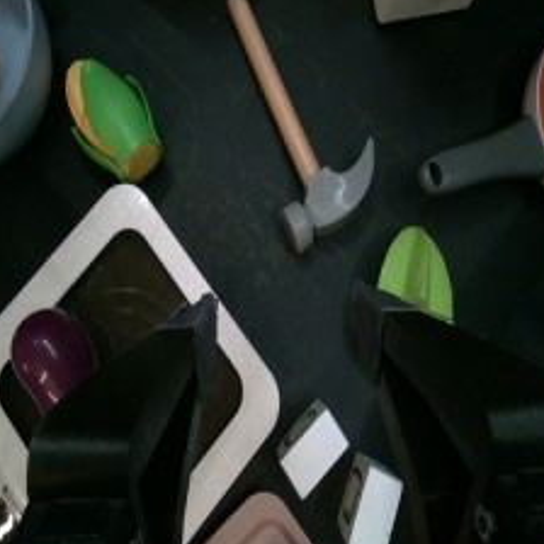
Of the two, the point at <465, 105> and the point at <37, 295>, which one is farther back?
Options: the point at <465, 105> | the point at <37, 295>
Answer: the point at <465, 105>
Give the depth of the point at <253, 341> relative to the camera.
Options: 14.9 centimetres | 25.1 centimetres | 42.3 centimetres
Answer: 25.1 centimetres
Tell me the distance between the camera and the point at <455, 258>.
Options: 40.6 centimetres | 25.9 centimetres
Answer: 25.9 centimetres
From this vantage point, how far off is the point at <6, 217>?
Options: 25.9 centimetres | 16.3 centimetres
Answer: 25.9 centimetres
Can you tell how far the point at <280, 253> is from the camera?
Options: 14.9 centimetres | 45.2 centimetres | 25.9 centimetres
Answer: 25.9 centimetres
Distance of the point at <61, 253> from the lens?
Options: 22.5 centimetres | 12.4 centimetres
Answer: 22.5 centimetres
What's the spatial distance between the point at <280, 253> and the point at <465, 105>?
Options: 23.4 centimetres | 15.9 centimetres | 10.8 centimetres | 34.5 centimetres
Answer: 15.9 centimetres
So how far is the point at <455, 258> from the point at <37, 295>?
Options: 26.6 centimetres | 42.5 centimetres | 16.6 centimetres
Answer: 26.6 centimetres
